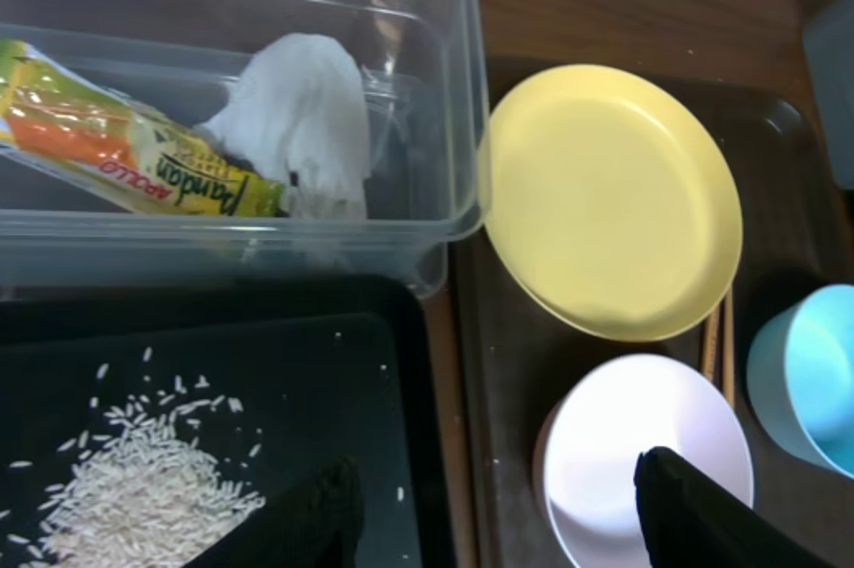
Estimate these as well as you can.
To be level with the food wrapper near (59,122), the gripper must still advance 172 mm.
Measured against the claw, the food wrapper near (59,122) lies left.
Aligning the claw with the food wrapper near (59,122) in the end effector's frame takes 195 mm to the left and 37 mm up.
